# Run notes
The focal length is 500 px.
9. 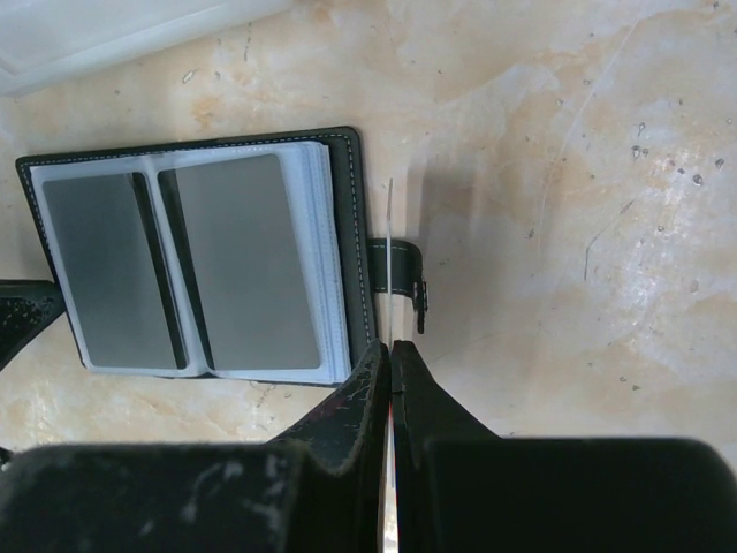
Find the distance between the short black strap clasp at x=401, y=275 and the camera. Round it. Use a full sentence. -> The distance from the camera to the short black strap clasp at x=401, y=275 comes out to 19 cm.
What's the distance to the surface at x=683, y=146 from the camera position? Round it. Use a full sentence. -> The range from the camera to the surface at x=683, y=146 is 15 cm.
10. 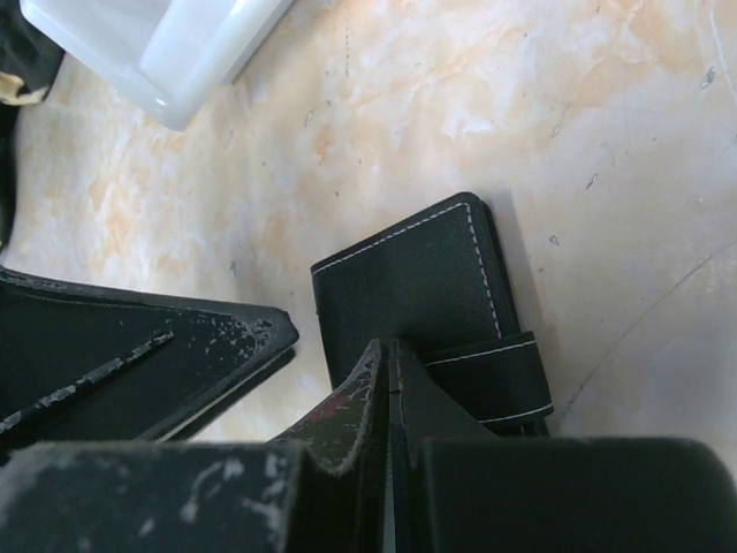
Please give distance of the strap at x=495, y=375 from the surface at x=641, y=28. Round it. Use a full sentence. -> The straight-line distance between the strap at x=495, y=375 and the surface at x=641, y=28 is 9 cm.
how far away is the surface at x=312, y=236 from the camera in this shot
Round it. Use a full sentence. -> The camera is separated from the surface at x=312, y=236 by 21 cm.
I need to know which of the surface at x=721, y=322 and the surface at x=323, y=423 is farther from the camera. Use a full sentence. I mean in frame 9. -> Of the surface at x=721, y=322 and the surface at x=323, y=423, the one with the larger depth is the surface at x=721, y=322.
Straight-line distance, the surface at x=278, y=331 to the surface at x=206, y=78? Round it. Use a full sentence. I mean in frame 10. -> Going straight from the surface at x=278, y=331 to the surface at x=206, y=78 covers 11 cm.
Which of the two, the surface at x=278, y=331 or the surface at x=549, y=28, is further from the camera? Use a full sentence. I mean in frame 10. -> Of the two, the surface at x=278, y=331 and the surface at x=549, y=28, the farther is the surface at x=278, y=331.
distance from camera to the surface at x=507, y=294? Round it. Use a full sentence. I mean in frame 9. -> The surface at x=507, y=294 sits 18 cm from the camera.
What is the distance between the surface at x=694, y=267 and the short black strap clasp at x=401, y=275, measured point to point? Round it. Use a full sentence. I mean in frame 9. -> Taking depth into account, the surface at x=694, y=267 and the short black strap clasp at x=401, y=275 are 10 cm apart.
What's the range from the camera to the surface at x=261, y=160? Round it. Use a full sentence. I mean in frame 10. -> The distance between the lens and the surface at x=261, y=160 is 23 cm.
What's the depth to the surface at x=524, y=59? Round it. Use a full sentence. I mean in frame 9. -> Relative to the camera, the surface at x=524, y=59 sits at a depth of 16 cm.
